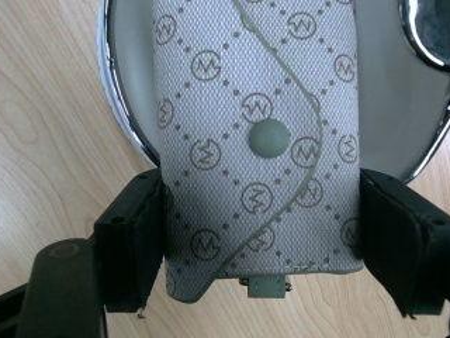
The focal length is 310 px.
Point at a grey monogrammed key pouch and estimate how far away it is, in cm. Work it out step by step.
Pixel: (256, 141)
Edge pixels: (161, 151), (357, 146)
Apparent span = √((357 - 161)² + (151 - 146)²) = 196 px
Real span ≈ 5.2 cm
Depth = focal length · real span / apparent span = 310 · 5.2 / 196 = 8.2 cm
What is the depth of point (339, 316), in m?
0.273
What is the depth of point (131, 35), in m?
0.104
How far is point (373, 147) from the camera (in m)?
0.118
